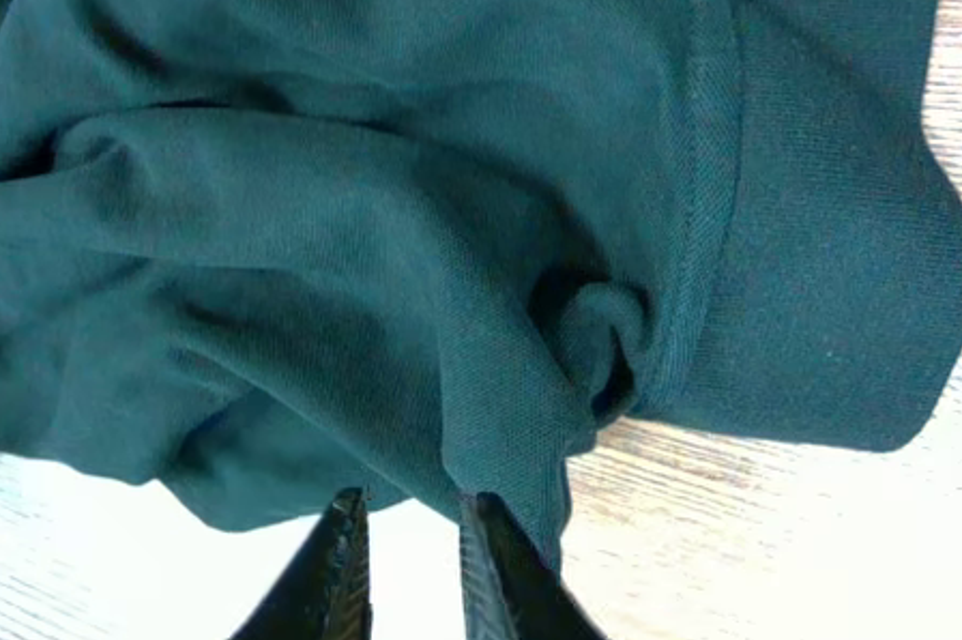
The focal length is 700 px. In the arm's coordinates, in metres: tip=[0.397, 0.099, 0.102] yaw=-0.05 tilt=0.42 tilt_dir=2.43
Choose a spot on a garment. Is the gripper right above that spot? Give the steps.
Garment: at (290, 190)
Spot straight below the gripper: (531, 370)
Offset right in the image: about -0.073 m
Offset up in the image: about 0.038 m
Image right, in the arm's axes = (cos(yaw), sin(yaw)) = (cos(-0.05), sin(-0.05)) = (0.999, -0.050)
Image up, in the arm's axes = (-sin(yaw), cos(yaw)) = (0.050, 0.999)
Move = offset right * image right + offset up * image up = -0.073 * (0.999, -0.050) + 0.038 * (0.050, 0.999) = (-0.071, 0.042) m
Target = tip + move = (0.397, 0.099) + (-0.071, 0.042) = (0.326, 0.141) m
Length of the move = sqrt((-0.071)^2 + 0.042^2) = 0.082 m
Lined up (within 0.02 m)? 0.082 >= 0.02, so no
